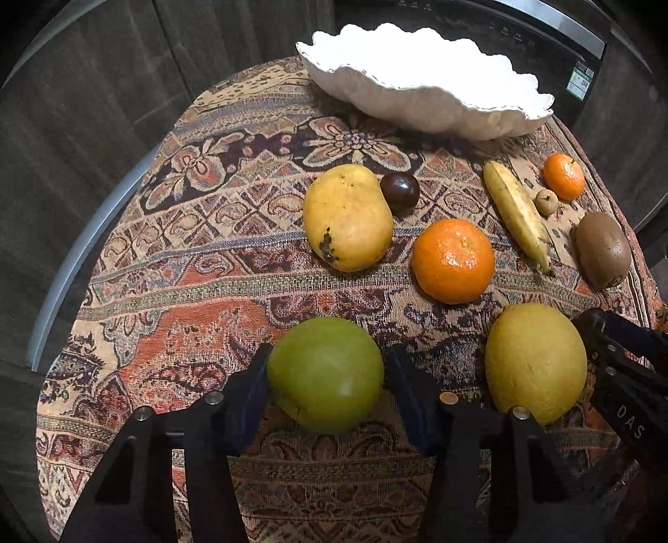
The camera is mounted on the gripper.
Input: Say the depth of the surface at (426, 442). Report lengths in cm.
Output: Approximately 6 cm.
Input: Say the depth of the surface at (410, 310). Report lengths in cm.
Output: Approximately 13 cm.
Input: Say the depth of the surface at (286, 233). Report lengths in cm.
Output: Approximately 16 cm.
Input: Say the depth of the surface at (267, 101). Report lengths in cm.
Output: Approximately 24 cm.
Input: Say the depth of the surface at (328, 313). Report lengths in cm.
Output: Approximately 14 cm.
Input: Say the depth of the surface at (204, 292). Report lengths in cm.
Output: Approximately 15 cm.
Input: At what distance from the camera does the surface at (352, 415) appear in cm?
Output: Approximately 8 cm.
